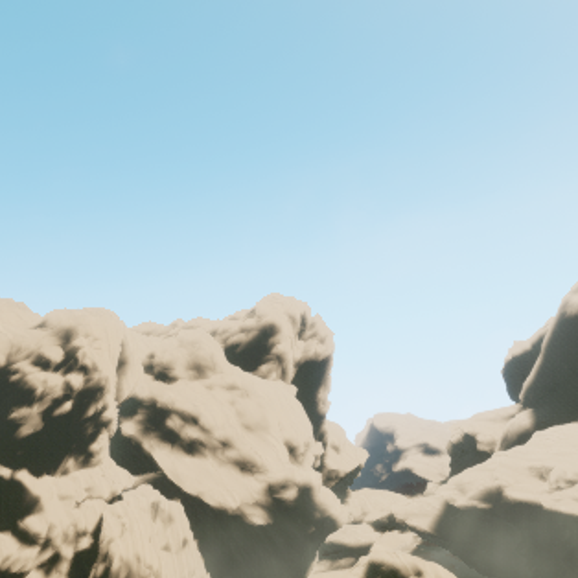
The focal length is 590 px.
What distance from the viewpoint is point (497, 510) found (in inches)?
2902

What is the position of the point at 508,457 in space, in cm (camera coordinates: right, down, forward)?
(2527, 1904, 7980)

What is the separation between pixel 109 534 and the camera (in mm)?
56971

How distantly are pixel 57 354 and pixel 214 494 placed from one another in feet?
84.3

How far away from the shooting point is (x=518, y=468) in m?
76.9

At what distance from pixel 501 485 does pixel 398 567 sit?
116ft

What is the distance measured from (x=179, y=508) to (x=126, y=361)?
17.9m

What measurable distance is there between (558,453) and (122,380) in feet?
171

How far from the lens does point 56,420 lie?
61508mm

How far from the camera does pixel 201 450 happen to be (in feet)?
270

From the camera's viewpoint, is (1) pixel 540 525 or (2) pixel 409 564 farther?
(1) pixel 540 525

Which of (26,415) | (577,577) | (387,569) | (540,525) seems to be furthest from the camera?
(540,525)

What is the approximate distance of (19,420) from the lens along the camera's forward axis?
59.7 m

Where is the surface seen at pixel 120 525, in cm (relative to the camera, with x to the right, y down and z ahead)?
(-1653, 2164, 5844)

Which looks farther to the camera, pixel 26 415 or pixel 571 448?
pixel 571 448

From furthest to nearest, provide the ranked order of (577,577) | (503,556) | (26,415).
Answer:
(503,556) > (577,577) > (26,415)

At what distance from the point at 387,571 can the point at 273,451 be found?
1585 inches

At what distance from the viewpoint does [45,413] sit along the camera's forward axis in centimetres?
6118

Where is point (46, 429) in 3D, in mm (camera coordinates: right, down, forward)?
(-25437, 14049, 61071)

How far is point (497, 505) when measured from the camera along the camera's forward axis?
242ft

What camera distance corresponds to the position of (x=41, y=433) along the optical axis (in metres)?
60.6

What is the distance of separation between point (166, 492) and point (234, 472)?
893cm

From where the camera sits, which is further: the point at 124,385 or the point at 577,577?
the point at 124,385
